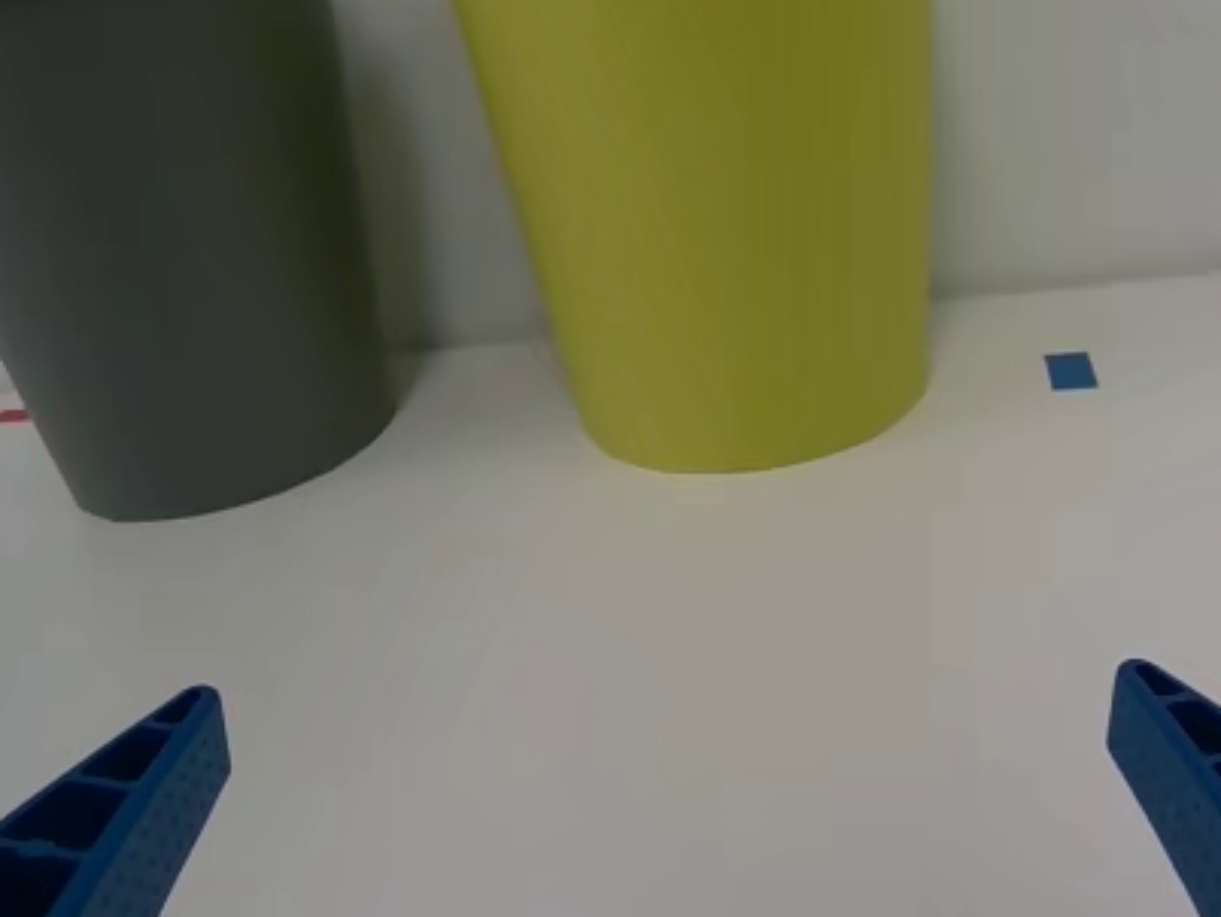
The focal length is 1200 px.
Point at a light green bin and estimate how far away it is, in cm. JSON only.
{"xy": [721, 147], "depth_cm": 42.7}
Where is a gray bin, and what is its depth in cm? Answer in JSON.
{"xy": [174, 229], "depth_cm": 47.7}
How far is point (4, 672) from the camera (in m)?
0.43
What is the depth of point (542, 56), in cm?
42.6
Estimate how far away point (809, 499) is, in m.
0.46
